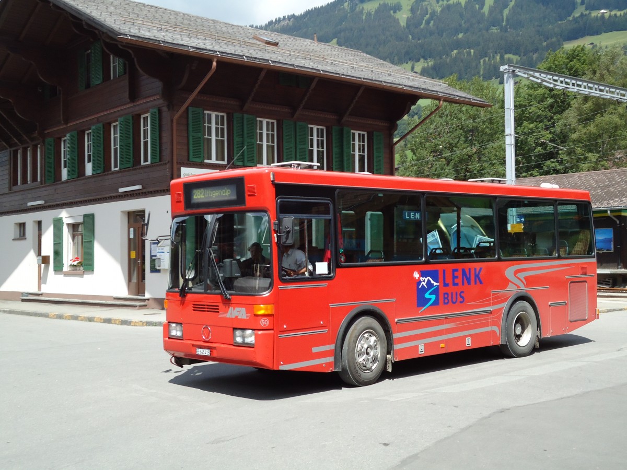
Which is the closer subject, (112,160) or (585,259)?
(585,259)

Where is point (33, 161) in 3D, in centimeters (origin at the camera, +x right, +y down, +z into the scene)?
(-1127, -298, 2984)

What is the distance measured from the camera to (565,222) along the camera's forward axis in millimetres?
13266

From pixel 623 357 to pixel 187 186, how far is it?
7.21 metres

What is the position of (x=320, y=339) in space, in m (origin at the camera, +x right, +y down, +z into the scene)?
(0.08, 1.27, 8.99)

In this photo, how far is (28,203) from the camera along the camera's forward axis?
29.4 meters

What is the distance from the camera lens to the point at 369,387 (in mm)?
9414

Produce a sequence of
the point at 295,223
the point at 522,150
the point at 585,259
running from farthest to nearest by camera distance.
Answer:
the point at 522,150 → the point at 585,259 → the point at 295,223

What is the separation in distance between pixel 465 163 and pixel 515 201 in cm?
5284

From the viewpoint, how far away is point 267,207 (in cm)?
868

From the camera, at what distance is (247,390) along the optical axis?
30.6 ft

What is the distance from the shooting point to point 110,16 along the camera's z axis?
21.0m

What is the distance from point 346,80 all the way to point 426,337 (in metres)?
14.4

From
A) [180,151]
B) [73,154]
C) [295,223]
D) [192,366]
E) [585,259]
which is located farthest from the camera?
[73,154]

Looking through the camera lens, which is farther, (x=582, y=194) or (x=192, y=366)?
(x=582, y=194)

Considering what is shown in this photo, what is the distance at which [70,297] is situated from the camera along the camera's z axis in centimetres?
2641

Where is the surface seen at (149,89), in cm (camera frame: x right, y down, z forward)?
(-500, -446, 2262)

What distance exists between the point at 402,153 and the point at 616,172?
37.3 m

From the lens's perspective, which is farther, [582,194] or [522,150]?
[522,150]

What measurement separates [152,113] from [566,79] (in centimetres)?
1478

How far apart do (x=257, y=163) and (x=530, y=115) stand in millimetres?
39933

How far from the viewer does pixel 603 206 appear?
30406 millimetres

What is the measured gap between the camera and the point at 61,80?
26859 millimetres
